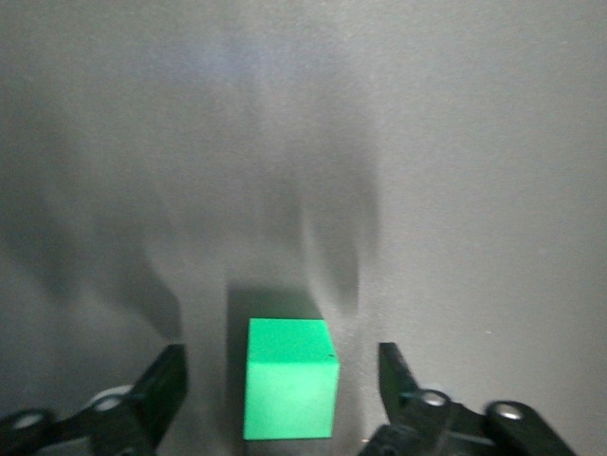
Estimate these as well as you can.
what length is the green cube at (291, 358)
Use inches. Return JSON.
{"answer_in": 1.9}
